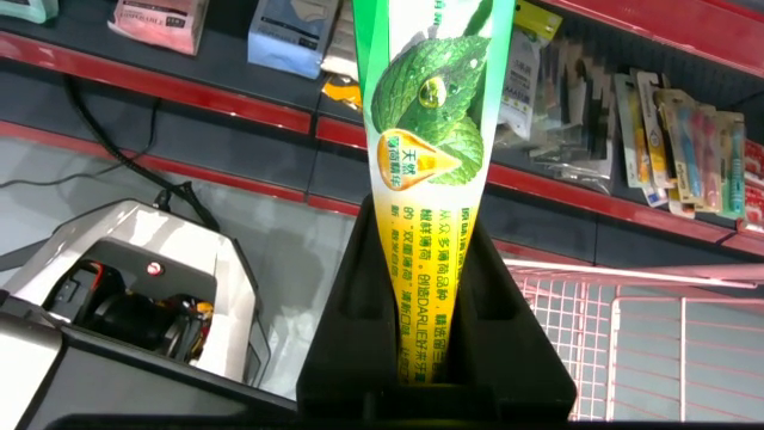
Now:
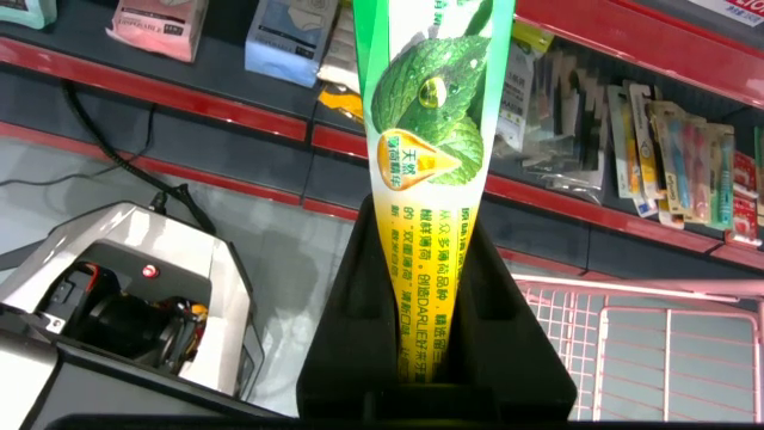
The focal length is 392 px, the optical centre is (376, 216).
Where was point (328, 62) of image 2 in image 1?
[332, 53]
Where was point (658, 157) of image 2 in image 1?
[667, 145]
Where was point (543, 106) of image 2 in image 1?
[550, 95]
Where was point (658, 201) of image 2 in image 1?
[668, 190]
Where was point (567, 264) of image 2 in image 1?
[574, 258]
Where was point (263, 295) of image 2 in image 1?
[268, 293]
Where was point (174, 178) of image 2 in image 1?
[178, 176]
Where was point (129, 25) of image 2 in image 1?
[131, 18]
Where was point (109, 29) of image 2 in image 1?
[111, 22]
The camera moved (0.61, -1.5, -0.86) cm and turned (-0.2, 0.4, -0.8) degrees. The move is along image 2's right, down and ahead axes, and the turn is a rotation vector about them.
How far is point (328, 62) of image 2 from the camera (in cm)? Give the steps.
In image 1: (332, 53)
Lens distortion: small
With the camera's turn undone = (332, 53) rotated by (0.2, -0.4, 0.8) degrees = (331, 51)
Parallax in y = 51 - 62 = -11 px
Pixels from centre = 51 - 216 = -165 px
Depth = (focal length * move down - pixels from centre * move ahead) / parallax = (392 * (-1.5) - (-165) * (-0.86)) / (-11) = (-588 - 141.9) / (-11) = -729.9 / (-11) = 66.4 cm
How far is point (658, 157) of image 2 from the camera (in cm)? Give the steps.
In image 1: (667, 145)
Lens distortion: small
With the camera's turn undone = (667, 145) rotated by (0.2, -0.4, 0.8) degrees = (664, 148)
Parallax in y = 148 - 157 = -9 px, too small to triangulate
Depth ≈ 76.2 cm
